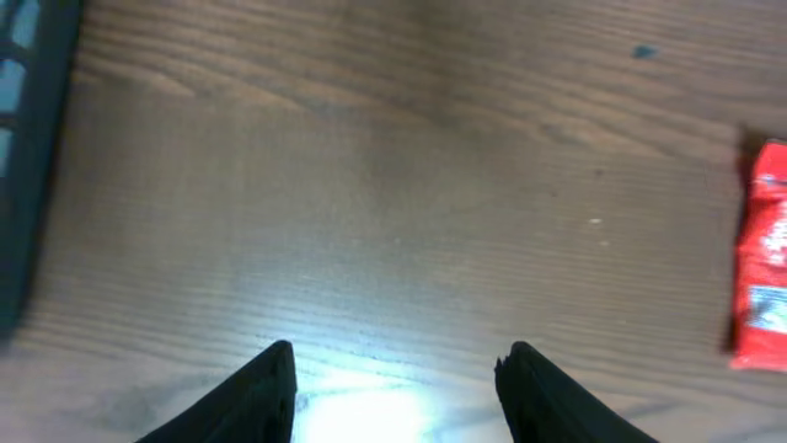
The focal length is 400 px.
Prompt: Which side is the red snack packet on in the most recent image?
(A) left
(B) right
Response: B

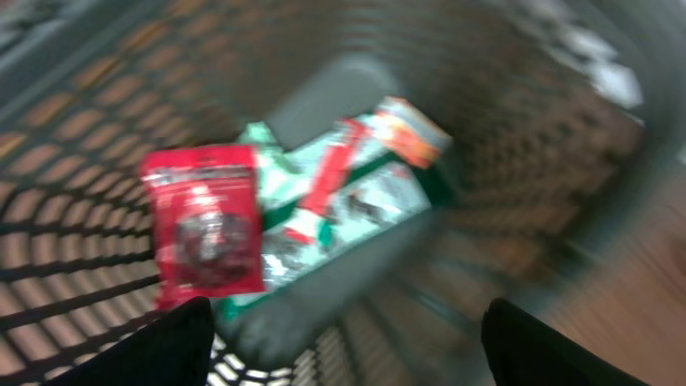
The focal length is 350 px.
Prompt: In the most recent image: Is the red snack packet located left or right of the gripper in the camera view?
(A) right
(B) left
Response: B

